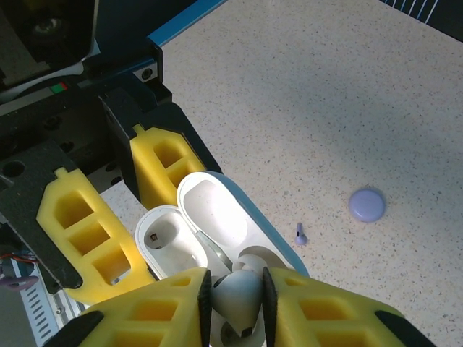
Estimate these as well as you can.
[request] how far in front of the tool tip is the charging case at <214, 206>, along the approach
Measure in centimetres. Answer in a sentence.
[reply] Looking down the gripper's axis, the fingertips are behind the charging case at <214, 206> by 1.5cm.
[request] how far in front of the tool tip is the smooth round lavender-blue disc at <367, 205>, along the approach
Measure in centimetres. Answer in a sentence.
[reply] Looking down the gripper's axis, the fingertips are behind the smooth round lavender-blue disc at <367, 205> by 27.6cm.
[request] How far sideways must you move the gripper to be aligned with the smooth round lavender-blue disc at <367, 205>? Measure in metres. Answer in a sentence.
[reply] The sideways correction needed to align the end effector with the smooth round lavender-blue disc at <367, 205> is 0.190m to the right.
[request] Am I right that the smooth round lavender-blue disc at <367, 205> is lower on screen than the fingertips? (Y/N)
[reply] N.
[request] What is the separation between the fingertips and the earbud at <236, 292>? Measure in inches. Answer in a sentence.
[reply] Measured at the fingertips, my distance to the earbud at <236, 292> is 0.5in.
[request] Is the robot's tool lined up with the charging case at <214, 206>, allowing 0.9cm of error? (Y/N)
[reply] N
